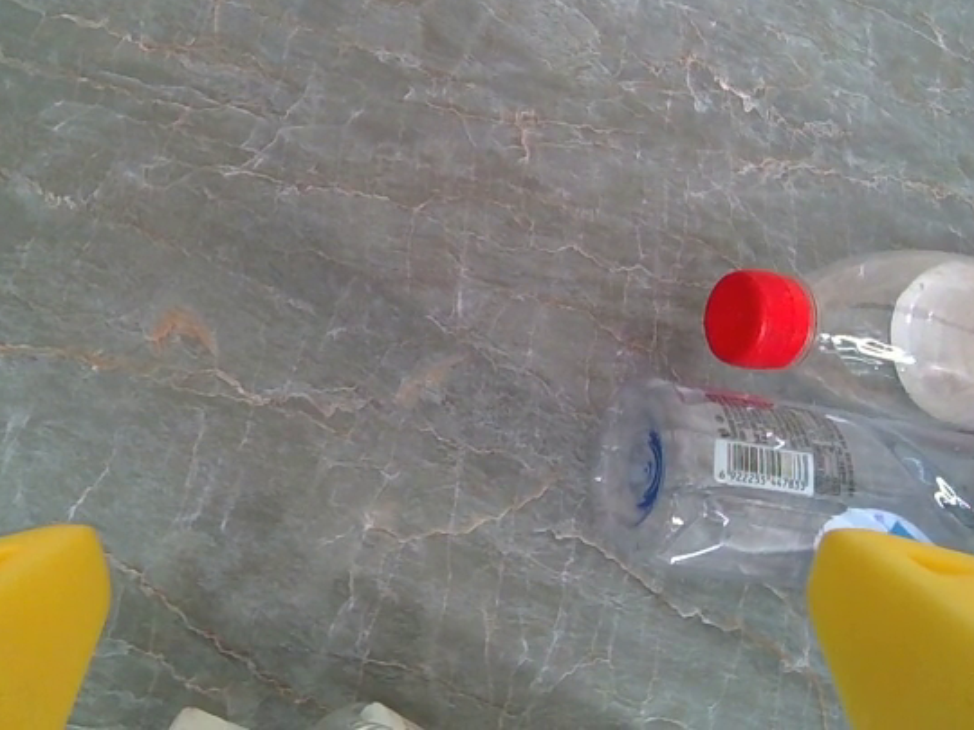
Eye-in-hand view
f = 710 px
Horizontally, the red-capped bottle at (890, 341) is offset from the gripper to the right.
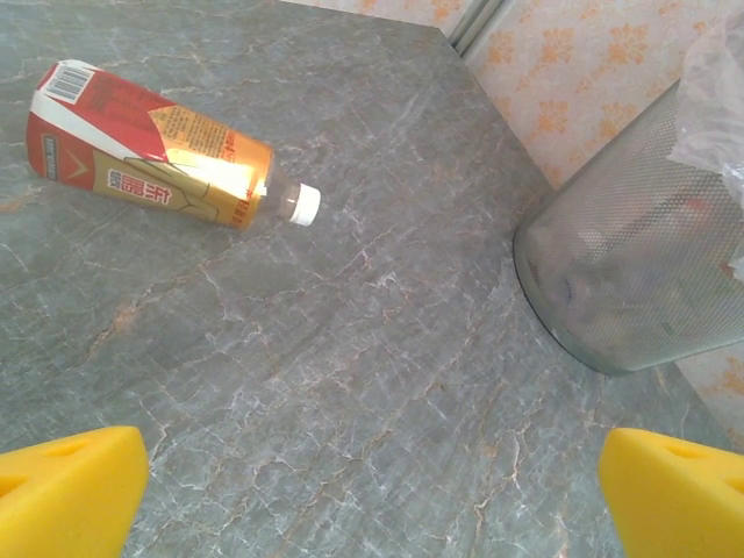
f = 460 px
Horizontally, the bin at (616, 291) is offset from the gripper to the right.
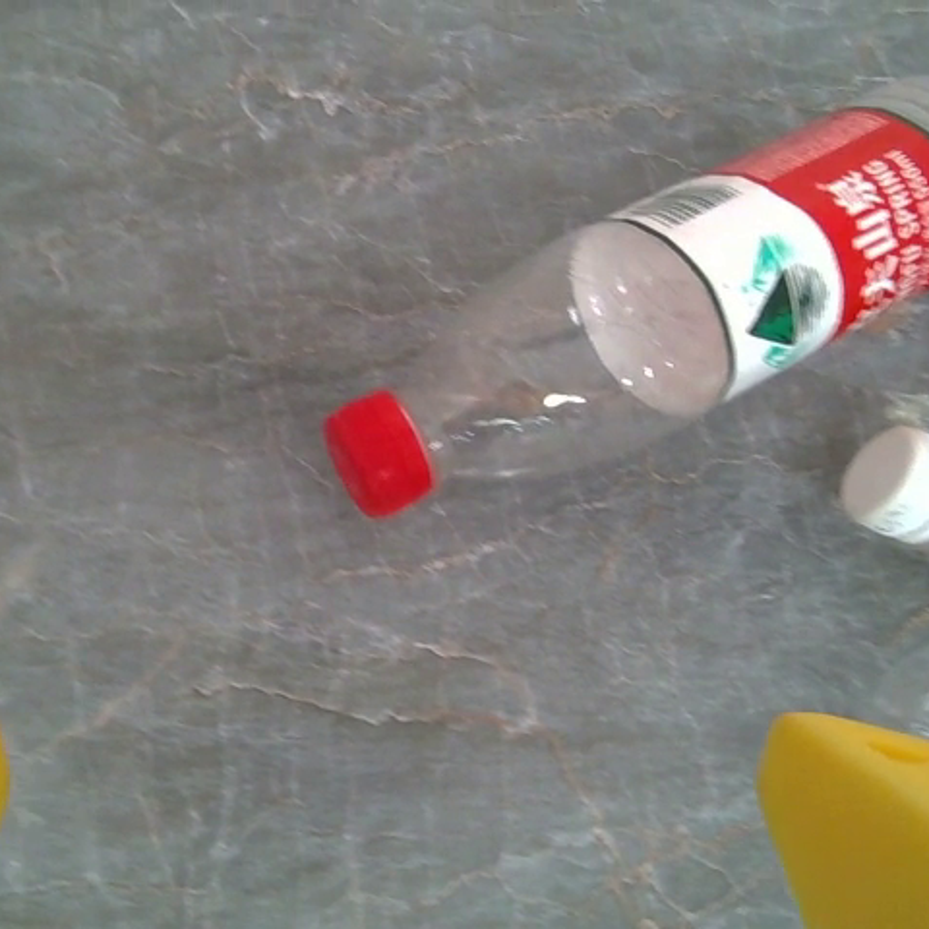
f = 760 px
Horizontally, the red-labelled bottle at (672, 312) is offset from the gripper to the right.
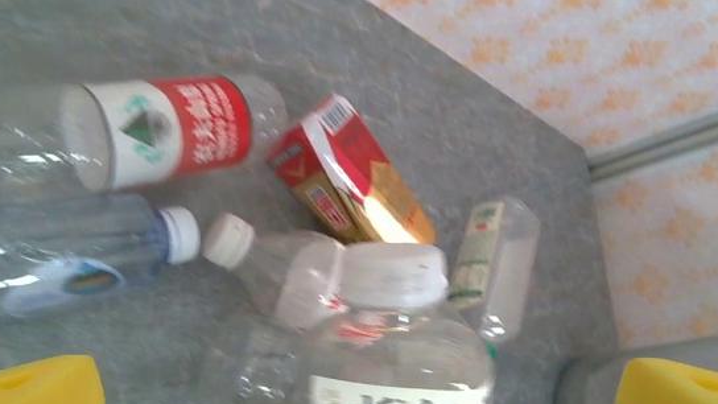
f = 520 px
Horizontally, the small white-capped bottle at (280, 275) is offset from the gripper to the left.
